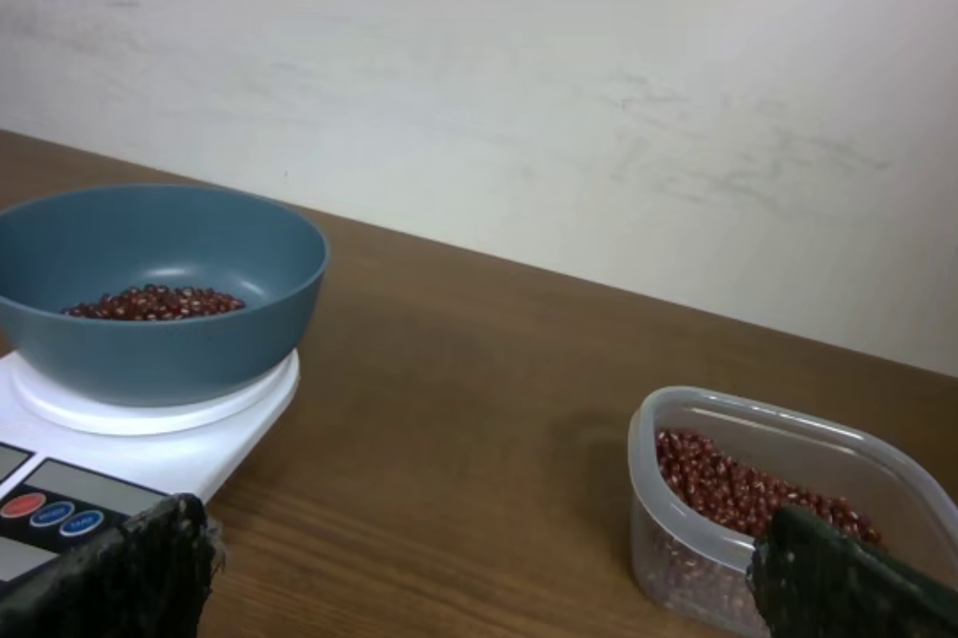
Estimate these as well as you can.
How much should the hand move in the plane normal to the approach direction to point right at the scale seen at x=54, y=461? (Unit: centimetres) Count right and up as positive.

(-20.9, -10.4)

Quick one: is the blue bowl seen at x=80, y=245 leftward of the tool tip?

yes

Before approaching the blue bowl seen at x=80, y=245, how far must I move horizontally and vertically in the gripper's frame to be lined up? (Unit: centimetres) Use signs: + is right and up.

(-24.7, -3.1)

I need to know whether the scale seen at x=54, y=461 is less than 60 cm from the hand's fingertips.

yes

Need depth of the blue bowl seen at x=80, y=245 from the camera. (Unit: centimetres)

34.1

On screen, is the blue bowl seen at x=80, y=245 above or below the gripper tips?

above

